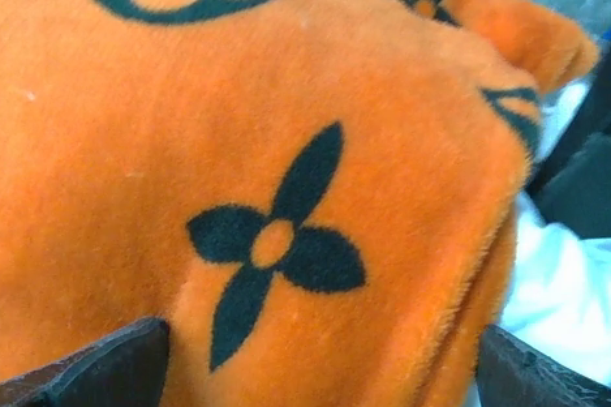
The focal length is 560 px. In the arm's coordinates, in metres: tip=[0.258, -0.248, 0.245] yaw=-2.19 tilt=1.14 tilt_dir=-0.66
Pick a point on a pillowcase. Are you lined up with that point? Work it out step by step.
Pillowcase: at (116, 181)
Going straight down, the gripper lands at: (317, 330)
Gap right in the picture ≈ -0.053 m
Gap up in the picture ≈ 0.035 m
Picture right, in the arm's axes = (cos(yaw), sin(yaw)) = (cos(-2.19), sin(-2.19)) = (-0.580, -0.814)
Picture up, in the arm's axes = (-sin(yaw), cos(yaw)) = (0.814, -0.580)
Move = gap right · picture right + gap up · picture up = -0.053 · (-0.580, -0.814) + 0.035 · (0.814, -0.580) = (0.059, 0.023) m
New position = tip + move = (0.258, -0.248) + (0.059, 0.023) = (0.317, -0.225) m
Distance to move = √(0.059² + 0.023²) = 0.063 m
Lined up (within 0.02 m)? 0.063 ≥ 0.02, so no
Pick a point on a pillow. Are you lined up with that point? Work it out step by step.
Pillow: at (584, 313)
Going straight down, the gripper lands at: (317, 330)
Gap right in the picture ≈ 0.076 m
Gap up in the picture ≈ 0.007 m
Picture right, in the arm's axes = (cos(yaw), sin(yaw)) = (cos(-2.19), sin(-2.19)) = (-0.580, -0.814)
Picture up, in the arm's axes = (-sin(yaw), cos(yaw)) = (0.814, -0.580)
Move = gap right · picture right + gap up · picture up = 0.076 · (-0.580, -0.814) + 0.007 · (0.814, -0.580) = (-0.038, -0.066) m
New position = tip + move = (0.258, -0.248) + (-0.038, -0.066) = (0.220, -0.314) m
Distance to move = √((-0.038)² + (-0.066)²) = 0.076 m
Lined up (within 0.02 m)? 0.076 ≥ 0.02, so no
